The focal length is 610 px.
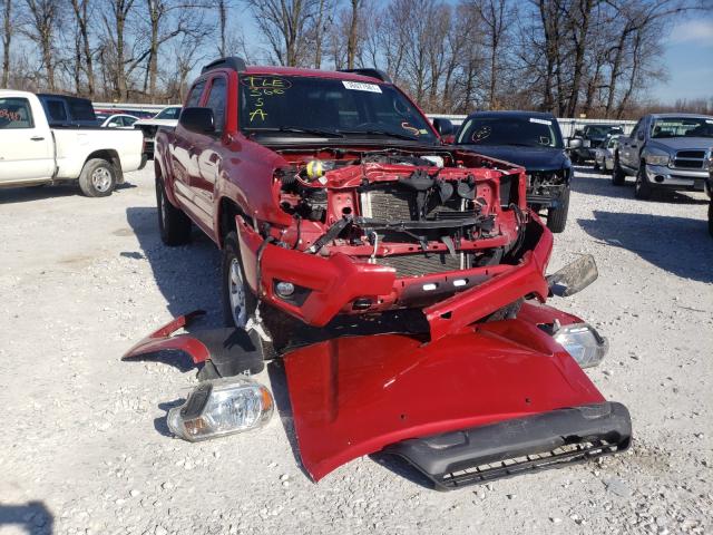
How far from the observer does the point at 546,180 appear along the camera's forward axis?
8.48 m

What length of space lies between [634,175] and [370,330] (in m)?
11.6

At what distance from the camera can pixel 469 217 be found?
12.2 feet

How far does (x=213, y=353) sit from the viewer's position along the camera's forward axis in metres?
3.49

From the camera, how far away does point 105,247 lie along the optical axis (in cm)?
730

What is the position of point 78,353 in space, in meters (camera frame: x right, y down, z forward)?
(-1.91, 0.59, 4.20)

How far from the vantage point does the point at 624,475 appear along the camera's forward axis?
2.95 m

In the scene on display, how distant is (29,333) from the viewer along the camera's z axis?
179 inches

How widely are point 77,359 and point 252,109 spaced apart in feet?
7.08

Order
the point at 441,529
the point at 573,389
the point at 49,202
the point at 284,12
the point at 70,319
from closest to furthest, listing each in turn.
1. the point at 441,529
2. the point at 573,389
3. the point at 70,319
4. the point at 49,202
5. the point at 284,12

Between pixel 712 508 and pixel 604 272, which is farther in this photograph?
pixel 604 272

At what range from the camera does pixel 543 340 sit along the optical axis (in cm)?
362

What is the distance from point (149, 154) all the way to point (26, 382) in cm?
1415

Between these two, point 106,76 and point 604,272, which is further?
point 106,76

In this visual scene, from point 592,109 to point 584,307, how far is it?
3674 centimetres

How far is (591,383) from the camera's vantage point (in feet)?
10.9

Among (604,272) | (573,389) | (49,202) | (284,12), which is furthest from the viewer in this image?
(284,12)

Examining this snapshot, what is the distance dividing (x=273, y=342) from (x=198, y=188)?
6.13 feet

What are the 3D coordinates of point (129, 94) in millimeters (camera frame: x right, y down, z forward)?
(-14096, -10771, 37906)

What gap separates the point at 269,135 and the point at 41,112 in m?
7.74

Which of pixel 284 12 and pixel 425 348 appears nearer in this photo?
pixel 425 348

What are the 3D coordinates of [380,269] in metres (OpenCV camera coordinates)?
(0.12, 0.01, 3.01)

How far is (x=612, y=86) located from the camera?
3816 centimetres
